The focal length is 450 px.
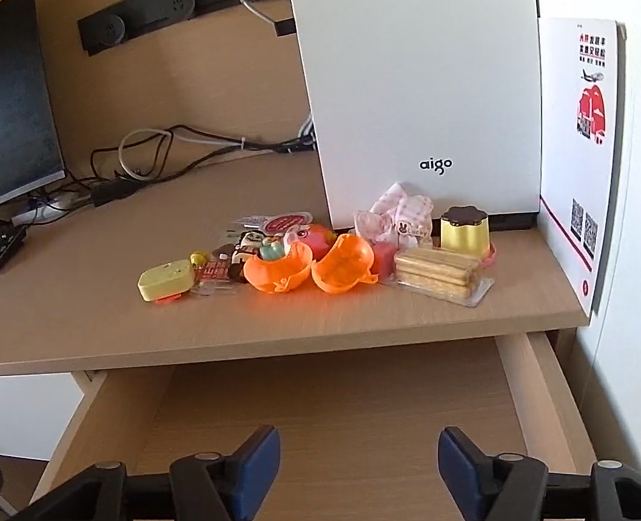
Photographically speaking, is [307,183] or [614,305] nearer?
[614,305]

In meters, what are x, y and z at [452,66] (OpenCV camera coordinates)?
(0.110, -0.173, 0.359)

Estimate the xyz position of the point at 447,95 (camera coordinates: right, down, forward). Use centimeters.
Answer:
(10.8, -14.9, 37.2)

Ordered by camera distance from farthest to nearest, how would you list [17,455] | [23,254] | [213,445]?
[23,254], [17,455], [213,445]

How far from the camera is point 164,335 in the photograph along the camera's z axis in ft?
1.244

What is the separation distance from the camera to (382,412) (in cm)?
40.8

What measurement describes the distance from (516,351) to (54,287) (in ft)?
1.830

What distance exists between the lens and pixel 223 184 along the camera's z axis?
2.418 feet

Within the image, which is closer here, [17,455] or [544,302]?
[544,302]

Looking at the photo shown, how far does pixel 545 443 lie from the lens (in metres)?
0.284

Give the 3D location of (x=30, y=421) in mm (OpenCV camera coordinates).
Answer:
(-362, 179, 446)

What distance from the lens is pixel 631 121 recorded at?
21.3cm

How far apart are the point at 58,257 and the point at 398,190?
0.534 meters

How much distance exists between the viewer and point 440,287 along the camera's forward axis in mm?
355

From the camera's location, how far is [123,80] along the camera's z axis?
795 millimetres

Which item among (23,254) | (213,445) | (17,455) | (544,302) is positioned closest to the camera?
(544,302)

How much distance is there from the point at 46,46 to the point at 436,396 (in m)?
0.985

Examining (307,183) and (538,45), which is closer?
(538,45)

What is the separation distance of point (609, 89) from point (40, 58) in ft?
2.853

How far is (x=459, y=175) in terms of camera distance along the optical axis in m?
0.407

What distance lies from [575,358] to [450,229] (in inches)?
6.10

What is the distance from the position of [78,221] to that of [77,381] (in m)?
0.476

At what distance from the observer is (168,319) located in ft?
1.313
